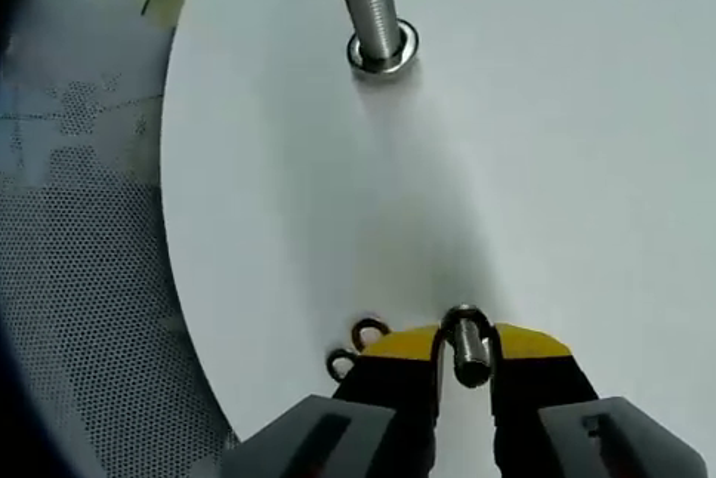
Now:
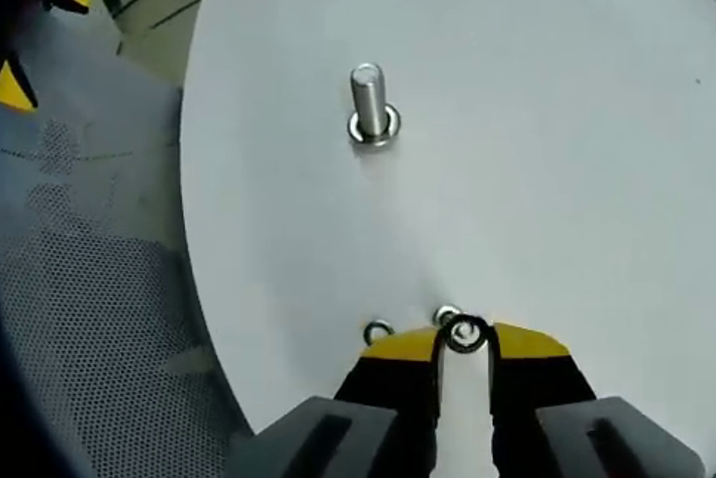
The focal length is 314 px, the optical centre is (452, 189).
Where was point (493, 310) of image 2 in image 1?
[528, 311]
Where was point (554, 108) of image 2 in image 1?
[623, 47]
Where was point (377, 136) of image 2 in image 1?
[386, 61]
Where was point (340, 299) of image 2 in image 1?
[324, 281]
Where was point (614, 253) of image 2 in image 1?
[686, 245]
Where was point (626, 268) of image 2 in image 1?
[696, 266]
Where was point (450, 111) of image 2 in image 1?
[490, 36]
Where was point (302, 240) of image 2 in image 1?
[281, 199]
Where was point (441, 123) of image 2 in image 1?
[477, 50]
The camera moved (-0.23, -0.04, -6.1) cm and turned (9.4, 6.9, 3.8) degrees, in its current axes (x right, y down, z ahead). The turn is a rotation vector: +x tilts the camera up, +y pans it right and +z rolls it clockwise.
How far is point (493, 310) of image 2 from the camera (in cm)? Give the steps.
Match in image 1: (528, 311)
Lens distortion: too large to triangulate
Estimated depth ≈ 18.9 cm
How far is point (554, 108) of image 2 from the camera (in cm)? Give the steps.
Match in image 1: (623, 47)
Lens distortion: too large to triangulate
Estimated depth ≈ 25.7 cm
